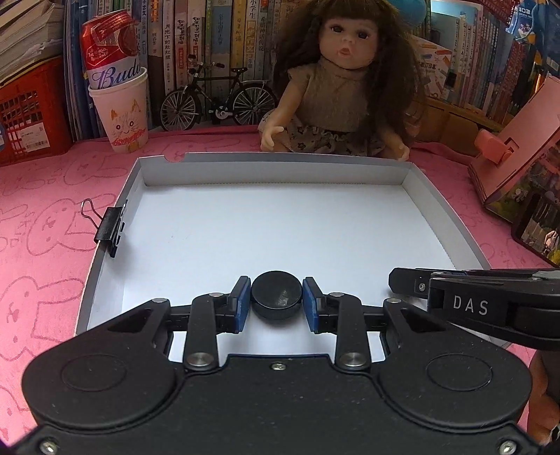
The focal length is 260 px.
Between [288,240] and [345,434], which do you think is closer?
[345,434]

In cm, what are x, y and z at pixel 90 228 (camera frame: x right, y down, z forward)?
(-17.3, 0.8, 19.5)

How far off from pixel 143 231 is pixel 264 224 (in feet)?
0.34

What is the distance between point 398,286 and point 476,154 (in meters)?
0.42

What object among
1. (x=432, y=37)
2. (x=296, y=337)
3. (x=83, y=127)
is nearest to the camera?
(x=296, y=337)

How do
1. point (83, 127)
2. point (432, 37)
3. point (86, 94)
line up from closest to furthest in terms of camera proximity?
point (86, 94) → point (83, 127) → point (432, 37)

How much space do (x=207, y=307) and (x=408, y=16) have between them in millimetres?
446

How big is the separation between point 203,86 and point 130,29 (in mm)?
142

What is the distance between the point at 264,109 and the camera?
34.8 cm

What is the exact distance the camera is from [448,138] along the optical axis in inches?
15.54

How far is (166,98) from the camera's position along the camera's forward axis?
0.33m

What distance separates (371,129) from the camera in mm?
294

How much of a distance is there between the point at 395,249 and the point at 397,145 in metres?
0.14

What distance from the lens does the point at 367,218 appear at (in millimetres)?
243

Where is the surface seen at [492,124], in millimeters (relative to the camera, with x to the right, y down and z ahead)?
(469, -211, 398)

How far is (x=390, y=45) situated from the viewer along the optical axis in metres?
0.22

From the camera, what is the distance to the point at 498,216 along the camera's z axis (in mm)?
292

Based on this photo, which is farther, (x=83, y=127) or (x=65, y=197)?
(x=83, y=127)

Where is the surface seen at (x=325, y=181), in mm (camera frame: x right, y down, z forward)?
(50, -42, 271)

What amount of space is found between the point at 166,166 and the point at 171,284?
121mm

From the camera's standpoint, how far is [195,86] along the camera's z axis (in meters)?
0.32

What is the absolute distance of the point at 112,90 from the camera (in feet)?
0.72
